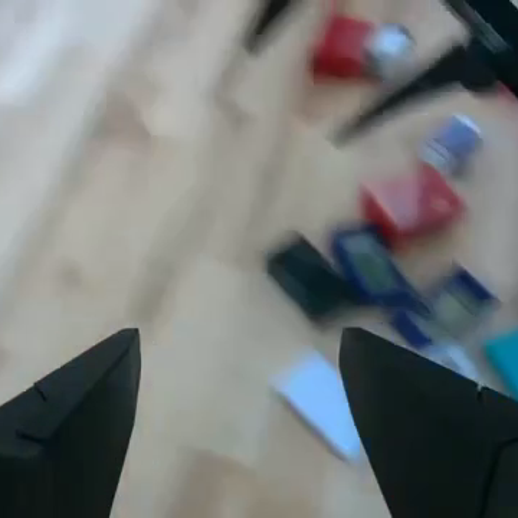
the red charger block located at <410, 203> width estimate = 1.8 inches
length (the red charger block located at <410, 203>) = 2.5 inches
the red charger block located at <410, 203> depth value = 13.0 inches
